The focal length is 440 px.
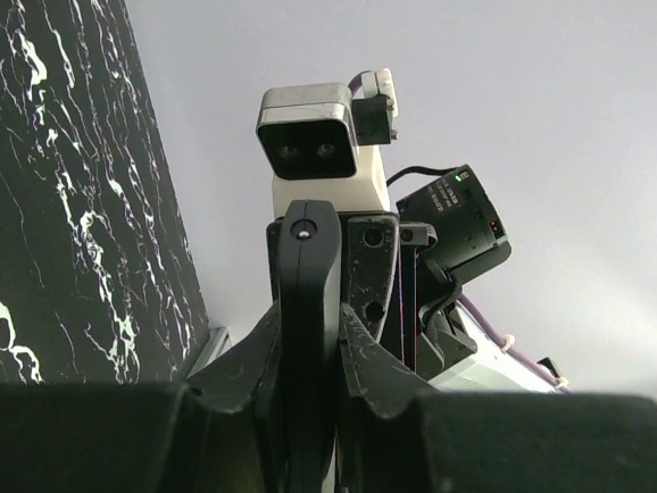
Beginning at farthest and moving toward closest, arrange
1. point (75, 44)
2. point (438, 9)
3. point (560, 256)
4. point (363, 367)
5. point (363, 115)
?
point (560, 256) → point (438, 9) → point (75, 44) → point (363, 115) → point (363, 367)

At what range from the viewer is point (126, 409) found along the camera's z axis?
3.3cm

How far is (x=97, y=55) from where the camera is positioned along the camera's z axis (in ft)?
1.58

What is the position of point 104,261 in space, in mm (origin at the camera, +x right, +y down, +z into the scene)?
(-216, 15, 419)

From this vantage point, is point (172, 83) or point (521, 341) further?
point (521, 341)

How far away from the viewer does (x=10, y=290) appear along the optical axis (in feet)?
0.96

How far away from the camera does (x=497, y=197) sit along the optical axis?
0.73 meters

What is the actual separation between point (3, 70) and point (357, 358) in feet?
1.24

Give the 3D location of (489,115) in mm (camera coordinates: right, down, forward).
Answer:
(251, -205, 701)

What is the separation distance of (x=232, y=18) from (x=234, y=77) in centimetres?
8.4

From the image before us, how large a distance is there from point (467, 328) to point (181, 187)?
1.640 feet

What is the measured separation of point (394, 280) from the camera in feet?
0.68

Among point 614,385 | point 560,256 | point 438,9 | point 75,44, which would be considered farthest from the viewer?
point 614,385

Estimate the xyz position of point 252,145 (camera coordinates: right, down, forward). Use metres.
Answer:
(-0.120, -0.159, 0.702)

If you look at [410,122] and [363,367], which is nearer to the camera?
[363,367]

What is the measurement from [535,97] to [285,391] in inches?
28.85

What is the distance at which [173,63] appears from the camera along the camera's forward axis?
2.194ft

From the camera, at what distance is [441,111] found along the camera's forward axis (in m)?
0.70

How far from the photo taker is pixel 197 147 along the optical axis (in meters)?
0.70

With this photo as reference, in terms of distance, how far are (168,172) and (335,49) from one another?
1.023 ft

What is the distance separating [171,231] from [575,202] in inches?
24.97

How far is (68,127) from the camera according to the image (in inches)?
15.75

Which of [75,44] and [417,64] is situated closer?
[75,44]
